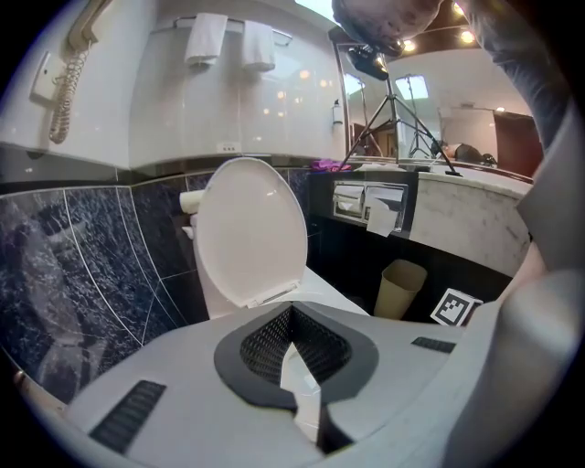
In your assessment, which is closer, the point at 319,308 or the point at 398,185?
the point at 319,308

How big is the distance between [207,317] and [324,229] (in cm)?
90.8

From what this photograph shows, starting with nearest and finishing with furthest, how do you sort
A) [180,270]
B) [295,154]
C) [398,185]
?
[398,185] → [180,270] → [295,154]

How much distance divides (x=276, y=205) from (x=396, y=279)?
83.4 cm

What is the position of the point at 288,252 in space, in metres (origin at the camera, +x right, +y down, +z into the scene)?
(-0.004, 0.071, 0.477)

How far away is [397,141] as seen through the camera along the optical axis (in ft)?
2.052

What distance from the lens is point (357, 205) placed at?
527 millimetres

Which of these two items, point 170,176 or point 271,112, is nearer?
point 170,176

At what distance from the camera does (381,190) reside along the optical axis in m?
0.432

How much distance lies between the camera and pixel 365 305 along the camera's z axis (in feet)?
2.562

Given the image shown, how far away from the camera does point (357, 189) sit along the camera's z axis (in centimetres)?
51.0

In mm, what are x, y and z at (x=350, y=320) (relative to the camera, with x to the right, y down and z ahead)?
(37, 53, 71)

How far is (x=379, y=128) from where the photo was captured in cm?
50.6

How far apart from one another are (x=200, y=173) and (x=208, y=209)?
24.8 cm

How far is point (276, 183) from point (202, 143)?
1.142ft

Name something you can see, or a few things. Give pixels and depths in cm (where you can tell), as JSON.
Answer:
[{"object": "dark tiled wall", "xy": [82, 265]}, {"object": "raised lid", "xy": [252, 228], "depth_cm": 41.4}]

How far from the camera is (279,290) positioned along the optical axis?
1.442 ft

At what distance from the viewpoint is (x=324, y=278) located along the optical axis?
1079 millimetres
